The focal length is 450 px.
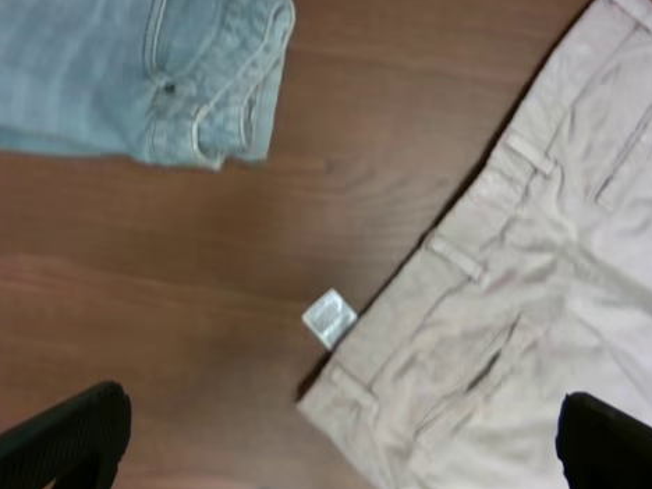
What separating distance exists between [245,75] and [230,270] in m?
0.155

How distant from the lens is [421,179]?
0.378 m

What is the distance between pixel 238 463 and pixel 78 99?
31.5cm

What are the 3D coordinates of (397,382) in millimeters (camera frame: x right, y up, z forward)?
(61, -118, 382)

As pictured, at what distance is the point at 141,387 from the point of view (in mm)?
389

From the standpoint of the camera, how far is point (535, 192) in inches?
14.72

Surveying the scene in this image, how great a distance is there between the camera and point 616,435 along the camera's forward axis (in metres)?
0.073

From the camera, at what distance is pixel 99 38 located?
0.354 metres

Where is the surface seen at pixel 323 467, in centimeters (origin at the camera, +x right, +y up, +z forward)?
(-0.1, -19.3, 38.8)

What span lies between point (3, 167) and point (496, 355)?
444 mm

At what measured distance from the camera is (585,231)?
14.75 inches

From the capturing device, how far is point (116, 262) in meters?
0.386

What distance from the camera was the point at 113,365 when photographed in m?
0.389

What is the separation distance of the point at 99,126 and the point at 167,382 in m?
0.212

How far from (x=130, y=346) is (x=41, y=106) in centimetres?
19.7

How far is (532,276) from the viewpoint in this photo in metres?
0.376

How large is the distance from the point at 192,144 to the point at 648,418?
1.363 feet

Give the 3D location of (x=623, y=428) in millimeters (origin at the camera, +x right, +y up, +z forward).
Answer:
(50, -31, 72)

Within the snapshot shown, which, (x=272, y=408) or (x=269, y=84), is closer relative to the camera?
(x=269, y=84)
